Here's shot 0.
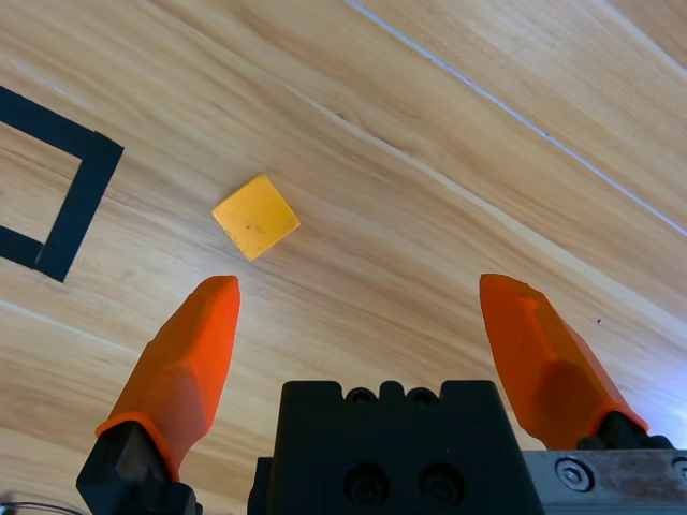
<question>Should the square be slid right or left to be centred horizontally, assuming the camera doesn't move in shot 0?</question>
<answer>right</answer>
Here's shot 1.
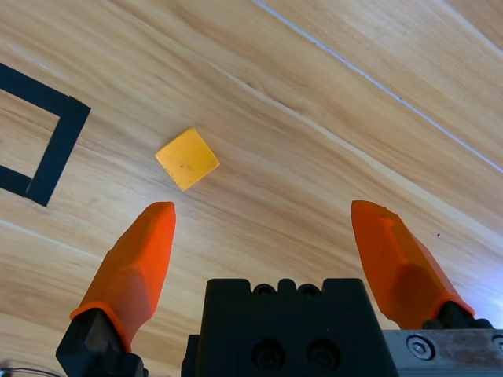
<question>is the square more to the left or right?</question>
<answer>left</answer>
